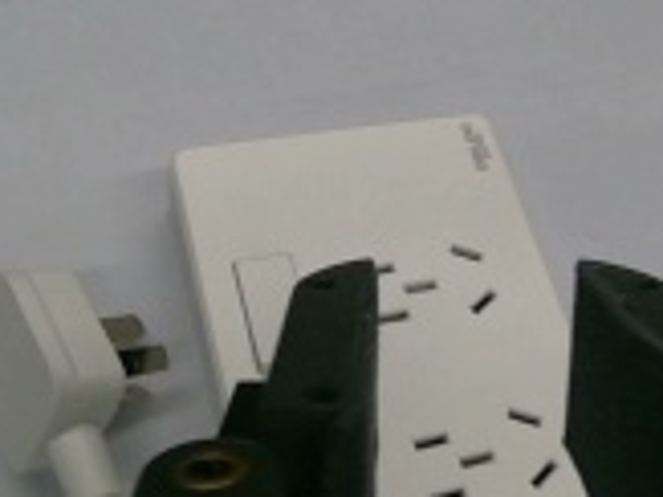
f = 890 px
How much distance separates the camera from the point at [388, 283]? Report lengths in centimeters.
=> 21 cm
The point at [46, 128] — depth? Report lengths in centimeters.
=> 25 cm
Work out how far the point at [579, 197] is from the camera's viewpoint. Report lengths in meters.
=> 0.26 m
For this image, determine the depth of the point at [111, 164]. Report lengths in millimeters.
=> 250 mm
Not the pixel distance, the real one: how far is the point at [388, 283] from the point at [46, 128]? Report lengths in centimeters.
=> 11 cm
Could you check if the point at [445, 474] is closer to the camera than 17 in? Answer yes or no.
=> yes
